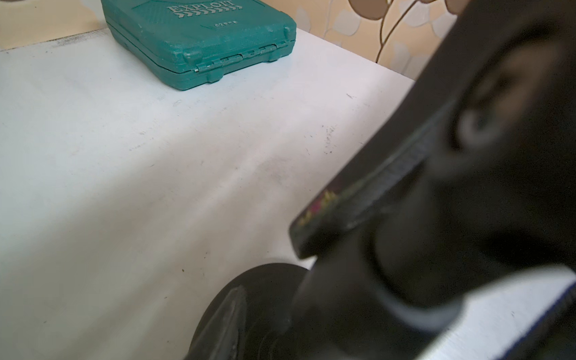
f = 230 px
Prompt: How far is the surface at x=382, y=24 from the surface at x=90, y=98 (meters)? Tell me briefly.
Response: roughly 0.565 m

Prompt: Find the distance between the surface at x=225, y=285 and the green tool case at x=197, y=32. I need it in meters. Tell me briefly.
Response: ~0.292 m

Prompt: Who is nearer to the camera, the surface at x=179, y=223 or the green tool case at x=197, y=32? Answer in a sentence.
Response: The nearer one is the surface at x=179, y=223.

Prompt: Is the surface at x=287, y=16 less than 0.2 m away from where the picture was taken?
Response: No.

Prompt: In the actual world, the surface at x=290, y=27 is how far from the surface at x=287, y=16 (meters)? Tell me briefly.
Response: Best guess: 0.029 m.

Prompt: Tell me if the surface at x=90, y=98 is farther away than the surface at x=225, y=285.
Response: Yes.

